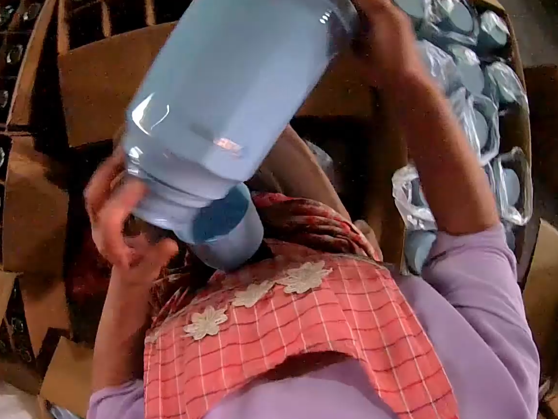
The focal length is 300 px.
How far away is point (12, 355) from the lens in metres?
0.562

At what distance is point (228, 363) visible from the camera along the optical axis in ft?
0.657

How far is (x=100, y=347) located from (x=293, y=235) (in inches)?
10.94

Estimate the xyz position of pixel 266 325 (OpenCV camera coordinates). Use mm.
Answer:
(-8, 92, 227)

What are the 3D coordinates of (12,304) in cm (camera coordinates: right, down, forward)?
(-72.3, 25.1, 55.0)

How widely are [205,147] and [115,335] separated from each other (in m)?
0.239

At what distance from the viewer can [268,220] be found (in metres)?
0.379

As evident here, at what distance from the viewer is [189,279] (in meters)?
0.381

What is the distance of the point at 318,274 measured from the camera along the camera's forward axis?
0.248 m

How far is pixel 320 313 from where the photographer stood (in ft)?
0.700

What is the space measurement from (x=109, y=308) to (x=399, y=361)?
0.973 ft

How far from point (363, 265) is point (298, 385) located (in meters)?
0.126

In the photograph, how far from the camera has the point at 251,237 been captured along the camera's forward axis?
0.348 m

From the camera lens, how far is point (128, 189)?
8.85 inches

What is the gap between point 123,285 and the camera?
27.5 centimetres

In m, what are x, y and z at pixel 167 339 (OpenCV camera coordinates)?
(-0.099, 0.119, 0.243)

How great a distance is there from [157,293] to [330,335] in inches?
11.10
